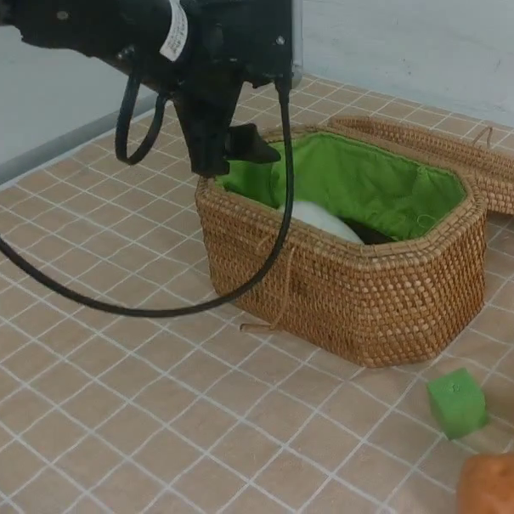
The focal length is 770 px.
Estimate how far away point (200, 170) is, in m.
0.537
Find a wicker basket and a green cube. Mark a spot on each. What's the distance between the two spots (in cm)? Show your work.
Wicker basket: pixel (381, 300), depth ≈ 61.0 cm
Green cube: pixel (456, 398), depth ≈ 58.7 cm
Offset in the image plane ≈ 9.1 cm
Depth offset = 61.0 − 58.7 = 2.3 cm
Straight-line distance = √(offset in the image plane² + depth offset²) = √(9.1² + 2.3²) = 9.4 cm
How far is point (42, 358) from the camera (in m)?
0.715
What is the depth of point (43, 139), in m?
1.068
